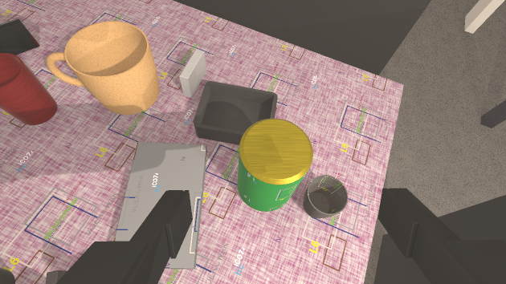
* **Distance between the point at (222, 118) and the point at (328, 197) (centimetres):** 18.9
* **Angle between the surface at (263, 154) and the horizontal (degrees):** 0
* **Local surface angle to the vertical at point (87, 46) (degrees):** 2
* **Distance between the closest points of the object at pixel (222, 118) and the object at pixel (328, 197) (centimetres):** 8.1
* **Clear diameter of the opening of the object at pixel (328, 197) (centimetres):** 4.6
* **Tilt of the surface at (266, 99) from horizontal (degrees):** 89
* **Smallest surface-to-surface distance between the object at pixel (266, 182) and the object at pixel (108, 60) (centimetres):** 16.5
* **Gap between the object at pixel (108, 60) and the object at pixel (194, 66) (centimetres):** 3.3
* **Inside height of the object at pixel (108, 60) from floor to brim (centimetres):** 8.0
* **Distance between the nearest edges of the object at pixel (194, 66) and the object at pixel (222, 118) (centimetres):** 2.1
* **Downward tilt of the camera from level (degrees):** 61
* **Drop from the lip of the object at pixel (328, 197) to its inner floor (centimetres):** 4.6
